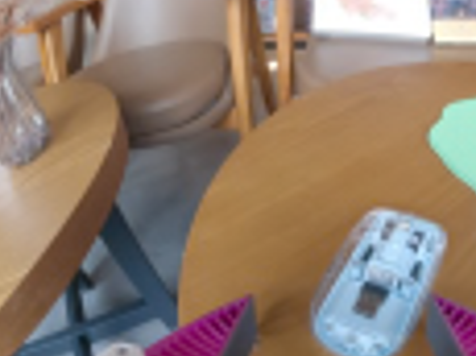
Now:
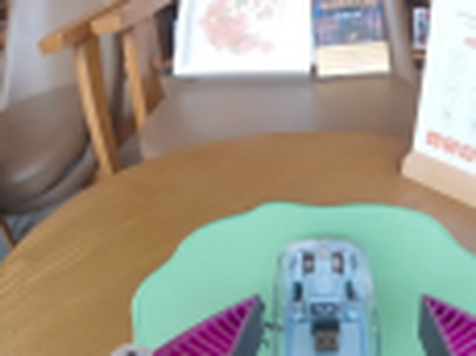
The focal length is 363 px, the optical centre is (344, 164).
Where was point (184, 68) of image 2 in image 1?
[320, 25]
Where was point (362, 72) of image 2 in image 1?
[468, 41]
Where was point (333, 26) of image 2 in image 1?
[445, 4]
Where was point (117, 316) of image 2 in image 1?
[415, 149]
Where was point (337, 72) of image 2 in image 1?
[449, 40]
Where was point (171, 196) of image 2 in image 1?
[410, 88]
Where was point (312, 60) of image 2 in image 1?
[430, 29]
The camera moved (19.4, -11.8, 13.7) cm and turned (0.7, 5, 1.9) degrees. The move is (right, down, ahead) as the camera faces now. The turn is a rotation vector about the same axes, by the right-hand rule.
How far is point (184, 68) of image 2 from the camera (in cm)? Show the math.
Match in image 1: (320, 25)
Lens distortion: too large to triangulate
Depth: about 69.1 cm
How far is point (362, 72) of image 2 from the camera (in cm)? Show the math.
Match in image 1: (468, 41)
Lens distortion: too large to triangulate
Depth: about 73.7 cm
